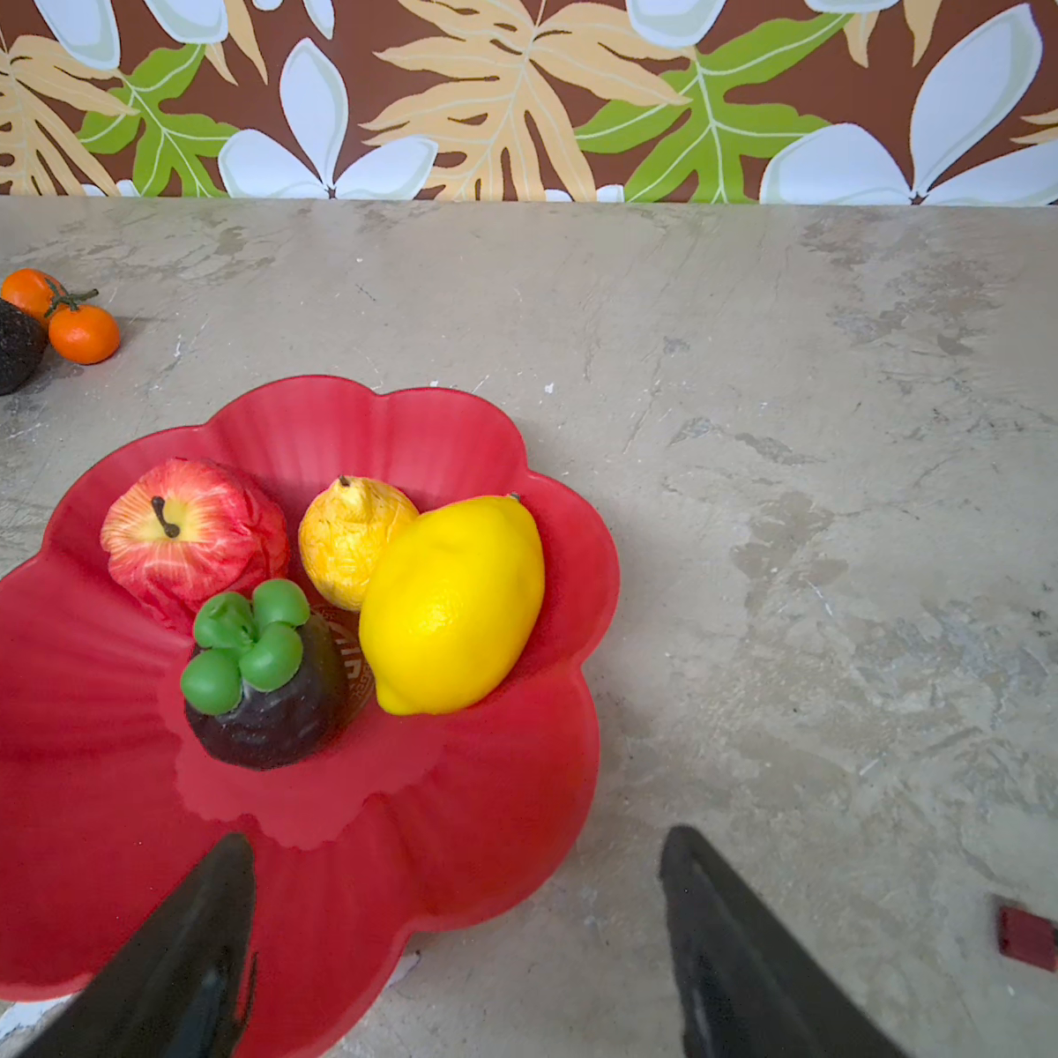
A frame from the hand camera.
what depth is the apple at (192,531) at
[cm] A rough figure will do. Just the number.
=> 23
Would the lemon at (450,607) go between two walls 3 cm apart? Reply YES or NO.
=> NO
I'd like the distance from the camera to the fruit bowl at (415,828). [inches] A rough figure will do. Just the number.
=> 8
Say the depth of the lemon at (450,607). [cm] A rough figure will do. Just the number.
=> 20
